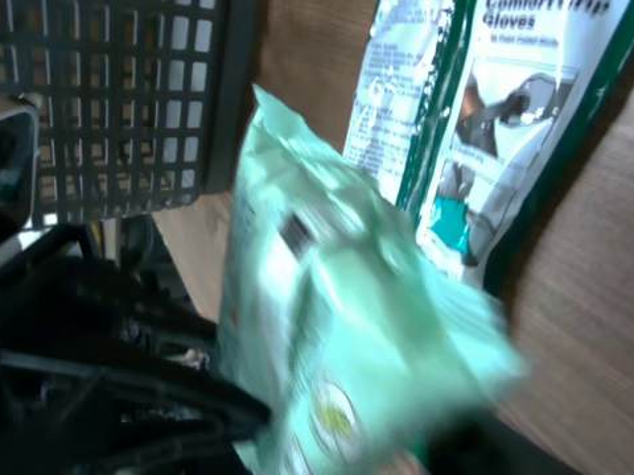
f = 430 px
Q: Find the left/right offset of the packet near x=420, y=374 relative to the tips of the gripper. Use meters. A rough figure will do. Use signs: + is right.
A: 0.03
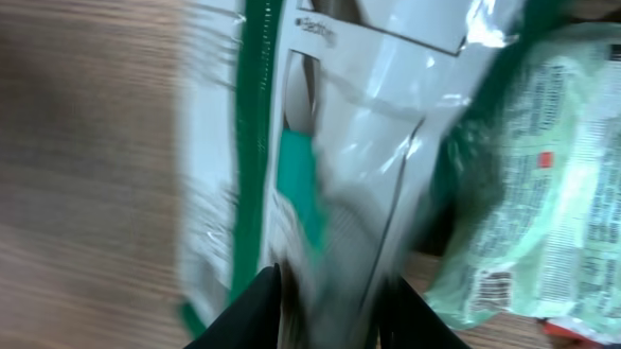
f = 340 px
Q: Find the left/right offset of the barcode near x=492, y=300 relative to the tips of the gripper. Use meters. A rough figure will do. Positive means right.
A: 0.06
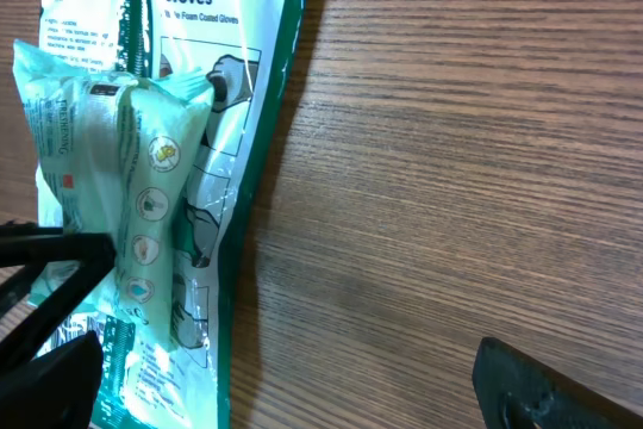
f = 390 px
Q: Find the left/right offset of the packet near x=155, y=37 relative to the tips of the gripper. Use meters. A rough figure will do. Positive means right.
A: -0.05
